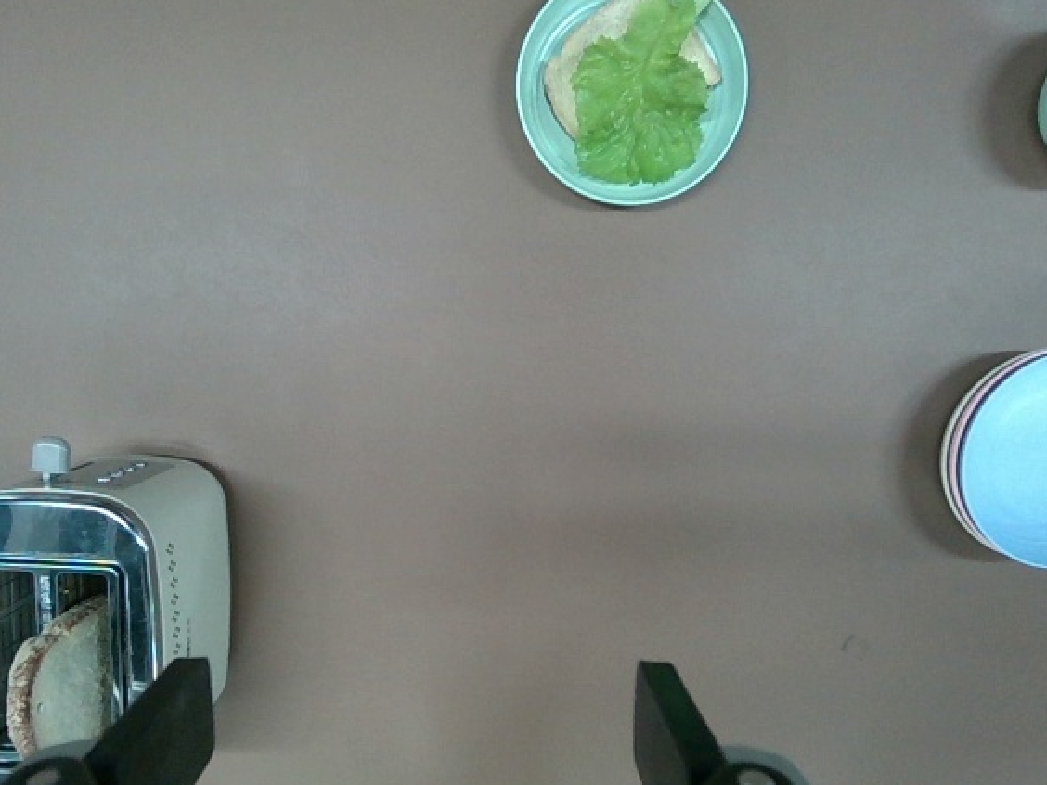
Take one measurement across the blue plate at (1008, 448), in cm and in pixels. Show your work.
Physical size ≈ 16.3 cm
Edges: (1008, 375), (1008, 555)
Size in the image = 555 − 375 = 180 px
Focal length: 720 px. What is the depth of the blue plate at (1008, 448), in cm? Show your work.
Depth = focal length × physical size ÷ size in the image = 720 × 16.3 ÷ 180 = 65.2 cm
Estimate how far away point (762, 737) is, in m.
0.71
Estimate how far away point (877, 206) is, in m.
0.65
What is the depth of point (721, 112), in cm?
61.6
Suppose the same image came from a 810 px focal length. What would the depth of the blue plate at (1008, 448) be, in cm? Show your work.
Depth = focal length × physical size ÷ size in the image = 810 × 16.3 ÷ 180 = 73.3 cm
